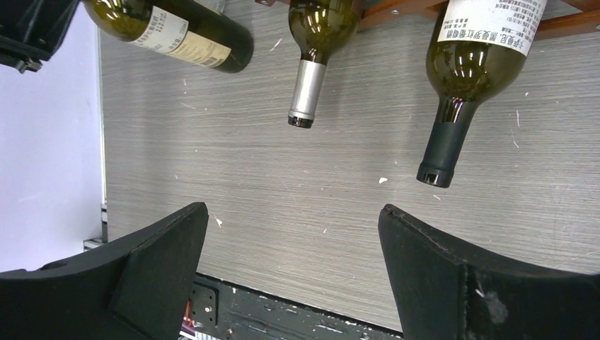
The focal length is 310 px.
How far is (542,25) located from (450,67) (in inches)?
3.15

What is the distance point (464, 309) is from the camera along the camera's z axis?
0.241ft

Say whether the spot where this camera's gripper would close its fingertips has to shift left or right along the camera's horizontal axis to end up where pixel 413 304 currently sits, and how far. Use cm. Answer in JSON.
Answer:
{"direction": "right", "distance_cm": 4.4}

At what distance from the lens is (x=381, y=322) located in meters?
0.397

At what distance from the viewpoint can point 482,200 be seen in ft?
1.094

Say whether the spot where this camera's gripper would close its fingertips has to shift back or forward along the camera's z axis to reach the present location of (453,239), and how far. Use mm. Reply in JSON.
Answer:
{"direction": "back", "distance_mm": 51}

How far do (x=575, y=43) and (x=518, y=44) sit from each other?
12.3 centimetres

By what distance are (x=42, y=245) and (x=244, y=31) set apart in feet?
2.012

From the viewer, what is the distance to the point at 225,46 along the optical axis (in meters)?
0.402

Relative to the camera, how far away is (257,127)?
463 mm

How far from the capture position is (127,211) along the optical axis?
629mm

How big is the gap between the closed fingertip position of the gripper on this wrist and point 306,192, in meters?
0.284

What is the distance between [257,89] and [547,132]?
356mm

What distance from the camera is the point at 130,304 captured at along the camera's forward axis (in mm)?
83

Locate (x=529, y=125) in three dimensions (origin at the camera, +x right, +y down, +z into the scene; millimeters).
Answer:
(238, -50, 309)

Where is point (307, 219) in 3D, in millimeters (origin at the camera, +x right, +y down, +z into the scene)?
(16, 64, 435)

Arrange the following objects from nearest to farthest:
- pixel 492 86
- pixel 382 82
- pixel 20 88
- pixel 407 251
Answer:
pixel 407 251
pixel 492 86
pixel 382 82
pixel 20 88

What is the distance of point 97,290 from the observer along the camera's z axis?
0.228 feet

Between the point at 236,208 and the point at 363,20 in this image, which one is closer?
the point at 363,20

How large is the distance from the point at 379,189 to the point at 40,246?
2.297 feet

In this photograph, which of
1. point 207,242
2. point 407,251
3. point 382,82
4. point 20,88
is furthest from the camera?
point 20,88

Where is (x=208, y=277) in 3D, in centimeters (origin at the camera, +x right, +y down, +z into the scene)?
(-15.5, 18.2, 53.8)

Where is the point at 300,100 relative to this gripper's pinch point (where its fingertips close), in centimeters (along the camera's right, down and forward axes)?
(0.7, -9.6, 17.5)

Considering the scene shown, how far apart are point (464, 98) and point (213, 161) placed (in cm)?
38.0

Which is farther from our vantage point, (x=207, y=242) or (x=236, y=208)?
(x=207, y=242)

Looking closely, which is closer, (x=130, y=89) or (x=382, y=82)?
(x=382, y=82)

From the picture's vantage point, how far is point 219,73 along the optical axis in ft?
1.603
